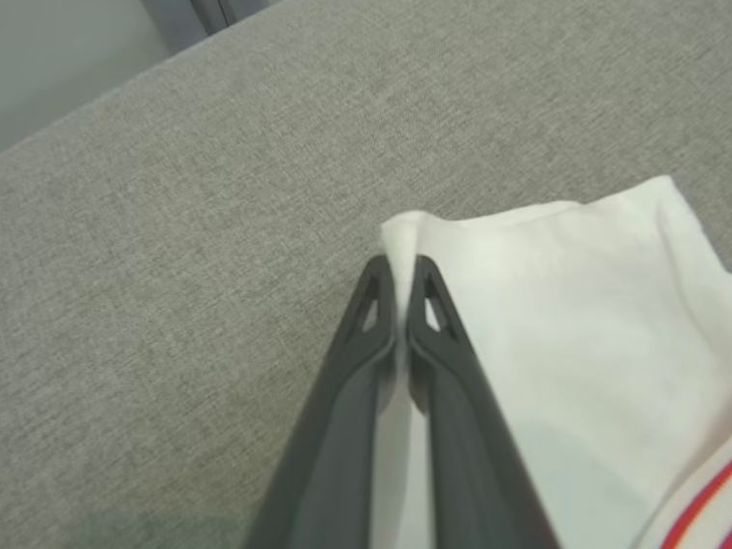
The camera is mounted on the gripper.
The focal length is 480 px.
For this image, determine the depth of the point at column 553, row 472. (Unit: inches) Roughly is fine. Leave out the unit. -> 5
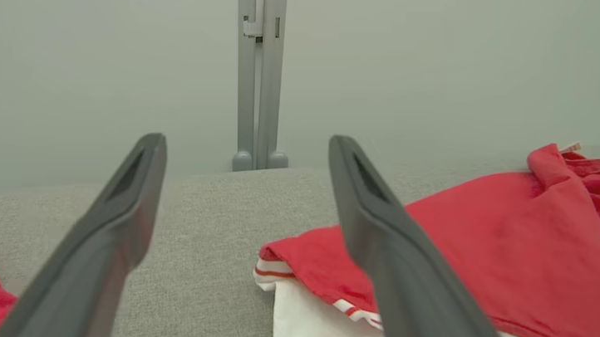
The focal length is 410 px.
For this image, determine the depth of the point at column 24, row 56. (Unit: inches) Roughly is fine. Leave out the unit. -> 23
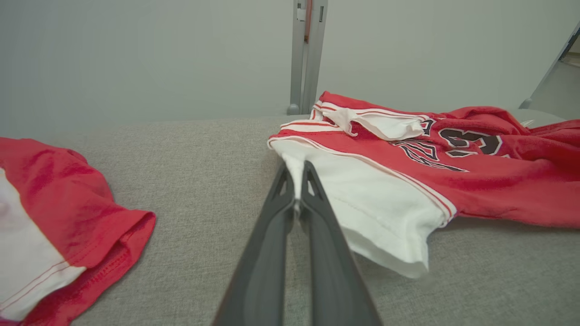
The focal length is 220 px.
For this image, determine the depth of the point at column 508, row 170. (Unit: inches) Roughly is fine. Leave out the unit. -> 9
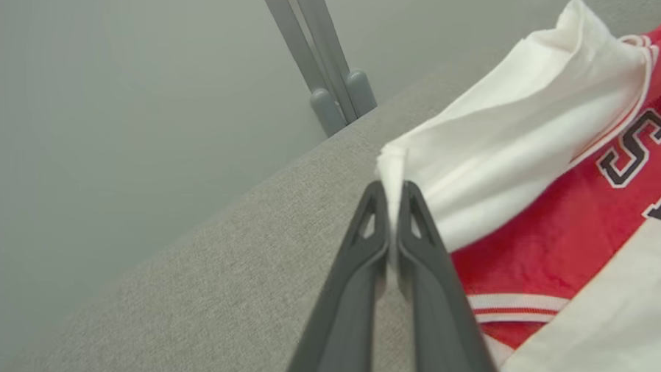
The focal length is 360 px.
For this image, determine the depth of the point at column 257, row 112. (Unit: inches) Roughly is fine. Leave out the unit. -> 24
